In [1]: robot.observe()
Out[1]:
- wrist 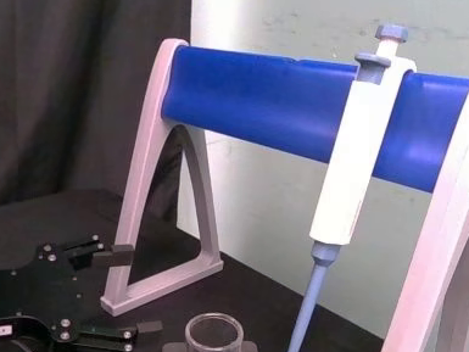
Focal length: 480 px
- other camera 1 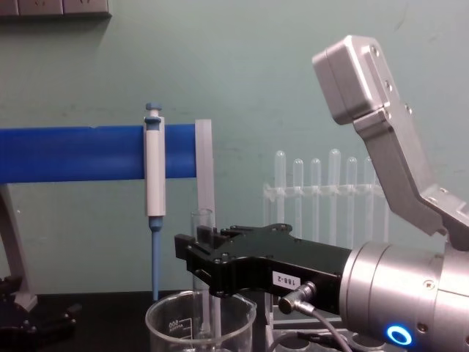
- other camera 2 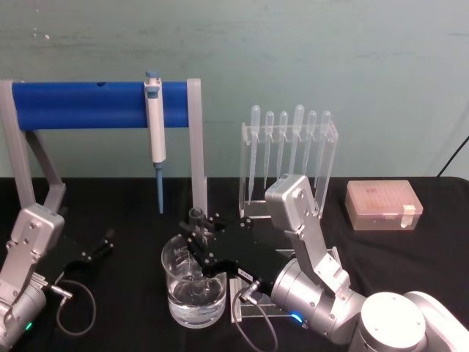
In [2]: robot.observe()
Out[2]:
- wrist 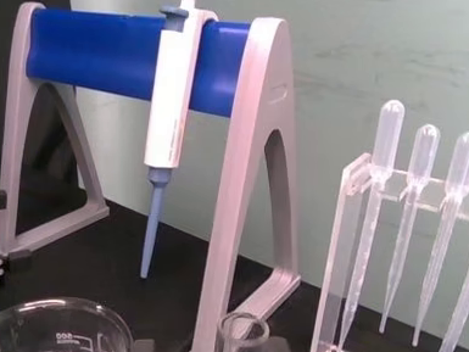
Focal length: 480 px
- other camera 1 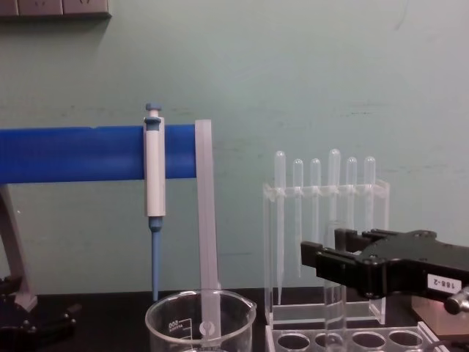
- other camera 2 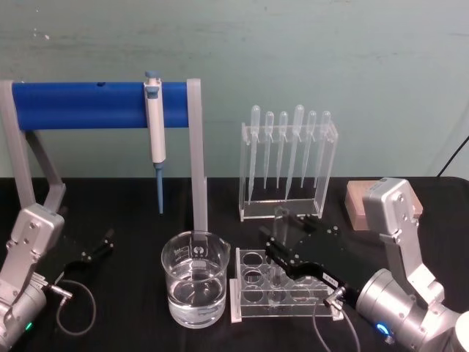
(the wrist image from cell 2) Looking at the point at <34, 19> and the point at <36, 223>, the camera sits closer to the point at <34, 19>.
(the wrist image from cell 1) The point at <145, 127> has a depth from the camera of 45.9 centimetres.
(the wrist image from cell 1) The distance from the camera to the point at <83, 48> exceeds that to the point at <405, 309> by 43.6 centimetres.
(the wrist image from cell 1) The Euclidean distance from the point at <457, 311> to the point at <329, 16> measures 54.0 centimetres.
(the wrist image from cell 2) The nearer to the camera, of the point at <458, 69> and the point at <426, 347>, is the point at <426, 347>.
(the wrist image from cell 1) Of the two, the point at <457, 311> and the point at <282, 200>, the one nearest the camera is the point at <457, 311>.
